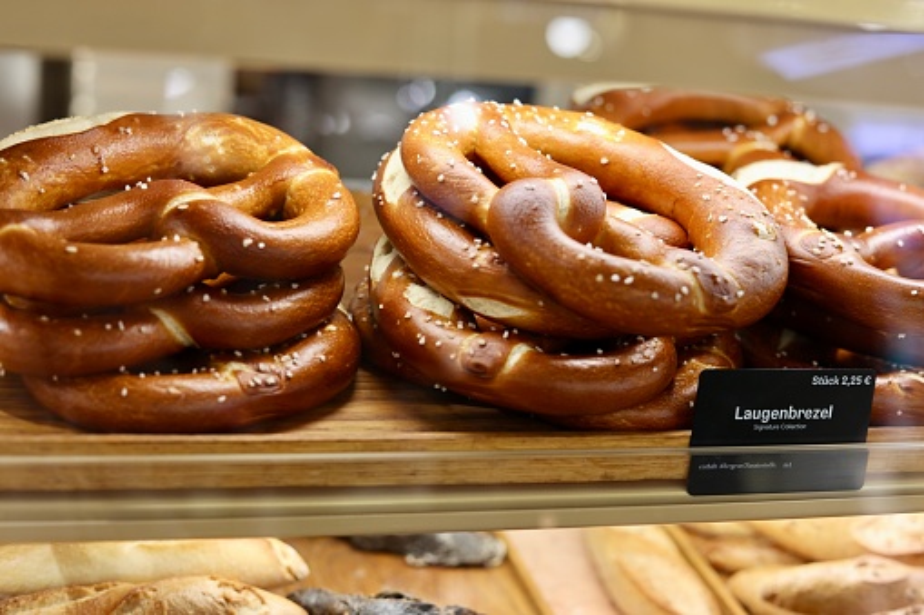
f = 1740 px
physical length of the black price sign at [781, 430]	0.076m
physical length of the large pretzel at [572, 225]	0.175m
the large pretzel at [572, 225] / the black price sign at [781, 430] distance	0.125m
